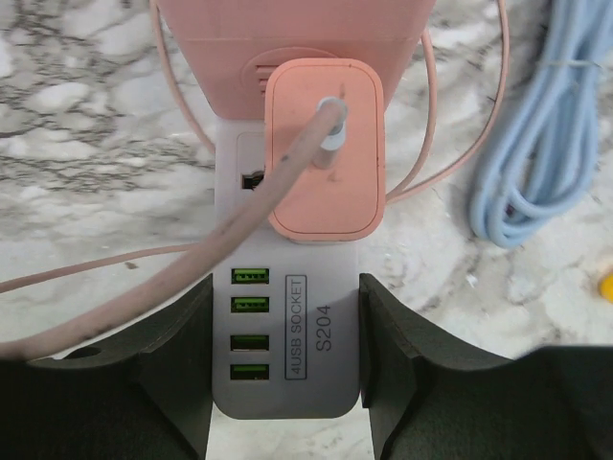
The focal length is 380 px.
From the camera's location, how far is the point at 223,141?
0.410ft

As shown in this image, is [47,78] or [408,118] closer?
[47,78]

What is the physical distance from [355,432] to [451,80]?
210mm

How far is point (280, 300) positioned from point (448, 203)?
5.10 inches

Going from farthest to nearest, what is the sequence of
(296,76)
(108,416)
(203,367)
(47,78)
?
(47,78) → (203,367) → (296,76) → (108,416)

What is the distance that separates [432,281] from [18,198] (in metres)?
0.213

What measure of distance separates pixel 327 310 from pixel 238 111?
7.0cm

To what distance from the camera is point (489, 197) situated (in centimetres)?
20.3

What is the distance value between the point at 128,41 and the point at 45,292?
12.3 centimetres

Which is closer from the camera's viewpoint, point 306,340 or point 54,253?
point 306,340

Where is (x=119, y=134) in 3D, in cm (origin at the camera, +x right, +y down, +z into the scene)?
(-8.7, -4.6, 17.0)

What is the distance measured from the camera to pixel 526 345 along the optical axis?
0.241 meters

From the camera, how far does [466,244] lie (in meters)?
0.218

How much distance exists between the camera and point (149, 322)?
9.6 centimetres

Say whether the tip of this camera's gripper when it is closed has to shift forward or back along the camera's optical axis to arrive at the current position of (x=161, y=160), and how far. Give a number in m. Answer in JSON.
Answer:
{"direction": "forward", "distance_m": 0.027}

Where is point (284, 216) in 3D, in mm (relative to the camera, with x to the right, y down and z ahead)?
(-5, -4, 83)

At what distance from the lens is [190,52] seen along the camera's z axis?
8.7 cm

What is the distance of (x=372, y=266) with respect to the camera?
0.684 ft

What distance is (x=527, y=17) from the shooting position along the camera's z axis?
0.648 feet

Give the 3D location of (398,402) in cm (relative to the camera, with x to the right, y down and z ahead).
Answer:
(1.9, 3.6, 8.0)

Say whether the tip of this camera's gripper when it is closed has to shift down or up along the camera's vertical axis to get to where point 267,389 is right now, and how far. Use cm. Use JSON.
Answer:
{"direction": "down", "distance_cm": 3.2}

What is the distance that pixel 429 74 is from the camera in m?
0.193

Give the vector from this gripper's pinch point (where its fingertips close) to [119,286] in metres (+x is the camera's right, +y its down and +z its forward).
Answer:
(-0.087, 0.006, 0.034)

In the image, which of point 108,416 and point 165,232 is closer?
point 108,416

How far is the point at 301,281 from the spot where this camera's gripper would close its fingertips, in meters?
0.026

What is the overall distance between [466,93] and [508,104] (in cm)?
2.7

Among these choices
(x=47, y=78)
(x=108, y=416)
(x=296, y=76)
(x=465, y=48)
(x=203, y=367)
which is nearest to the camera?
(x=108, y=416)
